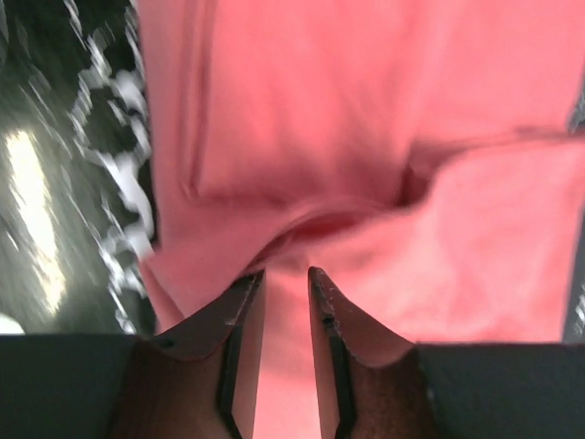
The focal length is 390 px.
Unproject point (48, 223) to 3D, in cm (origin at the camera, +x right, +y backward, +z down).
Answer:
(-9.0, -14.1, 0.1)

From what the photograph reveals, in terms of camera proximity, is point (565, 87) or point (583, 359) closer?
point (583, 359)

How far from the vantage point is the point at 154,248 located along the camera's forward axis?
6.27 inches

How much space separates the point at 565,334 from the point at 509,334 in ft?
0.38

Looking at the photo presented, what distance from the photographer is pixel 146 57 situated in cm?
13.0

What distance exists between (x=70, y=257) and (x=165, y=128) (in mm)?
64

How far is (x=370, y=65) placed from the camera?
153mm

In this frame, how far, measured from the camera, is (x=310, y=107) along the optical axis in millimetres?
149

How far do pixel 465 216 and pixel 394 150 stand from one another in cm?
6.2

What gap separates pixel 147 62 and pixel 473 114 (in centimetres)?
14.7

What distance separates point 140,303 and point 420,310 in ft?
0.45

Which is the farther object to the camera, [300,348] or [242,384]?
[300,348]

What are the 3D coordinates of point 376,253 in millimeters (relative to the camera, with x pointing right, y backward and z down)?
(38, -172, 15)

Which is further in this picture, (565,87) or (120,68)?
(565,87)

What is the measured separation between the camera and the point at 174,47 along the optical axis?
127 millimetres

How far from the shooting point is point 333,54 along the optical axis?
0.15 metres

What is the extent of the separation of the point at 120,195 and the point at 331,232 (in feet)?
0.28

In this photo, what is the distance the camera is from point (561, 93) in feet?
0.68

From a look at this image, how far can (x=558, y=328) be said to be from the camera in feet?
0.84

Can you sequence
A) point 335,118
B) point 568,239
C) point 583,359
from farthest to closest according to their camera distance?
point 568,239
point 335,118
point 583,359

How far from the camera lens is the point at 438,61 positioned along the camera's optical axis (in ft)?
0.54

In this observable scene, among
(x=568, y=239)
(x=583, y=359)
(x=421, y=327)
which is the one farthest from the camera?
(x=568, y=239)

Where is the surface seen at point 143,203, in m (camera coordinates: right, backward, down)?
(-0.059, -0.151, -0.006)
